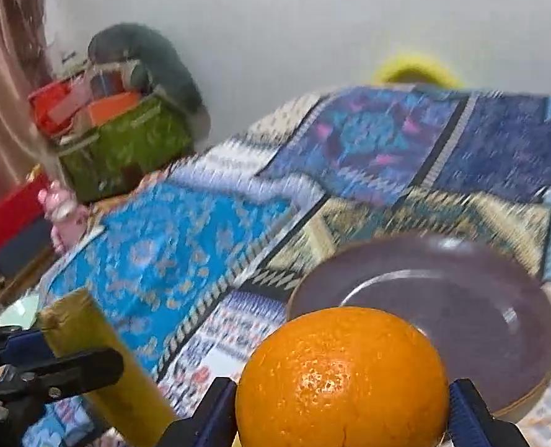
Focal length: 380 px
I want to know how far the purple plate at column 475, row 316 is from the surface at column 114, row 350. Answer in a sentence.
The vector from the purple plate at column 475, row 316 to the surface at column 114, row 350 has a length of 0.231 metres.
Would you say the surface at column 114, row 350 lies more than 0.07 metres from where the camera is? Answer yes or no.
Yes
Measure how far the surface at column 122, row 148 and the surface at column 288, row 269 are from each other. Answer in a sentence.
The straight-line distance between the surface at column 122, row 148 and the surface at column 288, row 269 is 1.285 metres.
